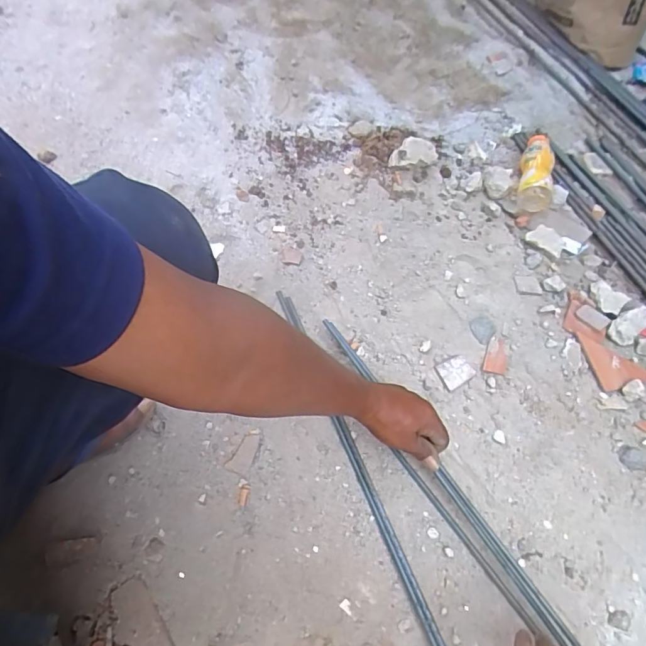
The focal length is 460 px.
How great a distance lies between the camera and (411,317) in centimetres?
73.0

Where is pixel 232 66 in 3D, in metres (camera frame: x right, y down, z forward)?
(-0.190, -0.537, 0.966)

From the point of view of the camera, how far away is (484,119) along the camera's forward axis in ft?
3.133

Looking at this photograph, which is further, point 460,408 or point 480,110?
point 480,110

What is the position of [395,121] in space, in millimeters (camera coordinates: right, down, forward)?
(144, -400, 915)

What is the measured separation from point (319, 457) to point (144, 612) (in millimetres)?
279

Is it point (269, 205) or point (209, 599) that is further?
point (269, 205)

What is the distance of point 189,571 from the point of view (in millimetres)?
577

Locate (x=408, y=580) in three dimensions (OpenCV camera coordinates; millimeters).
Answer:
(104, 313, 561)

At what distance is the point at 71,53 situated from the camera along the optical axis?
3.153 ft

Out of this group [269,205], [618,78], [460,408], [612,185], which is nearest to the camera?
[460,408]

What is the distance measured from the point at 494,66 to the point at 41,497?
3.807 ft

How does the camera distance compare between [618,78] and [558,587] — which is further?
[618,78]

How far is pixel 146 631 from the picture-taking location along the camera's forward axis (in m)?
0.549

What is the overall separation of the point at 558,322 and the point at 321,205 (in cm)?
44.5

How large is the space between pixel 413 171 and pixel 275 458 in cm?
56.5

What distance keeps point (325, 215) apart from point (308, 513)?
1.572 ft

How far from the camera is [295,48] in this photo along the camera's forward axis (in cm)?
98.9

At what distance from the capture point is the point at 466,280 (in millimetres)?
767

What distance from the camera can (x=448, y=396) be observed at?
2.225 feet

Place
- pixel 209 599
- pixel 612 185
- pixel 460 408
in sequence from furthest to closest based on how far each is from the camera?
pixel 612 185
pixel 460 408
pixel 209 599

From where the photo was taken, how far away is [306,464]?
632 mm

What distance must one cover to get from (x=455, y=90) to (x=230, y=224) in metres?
0.604
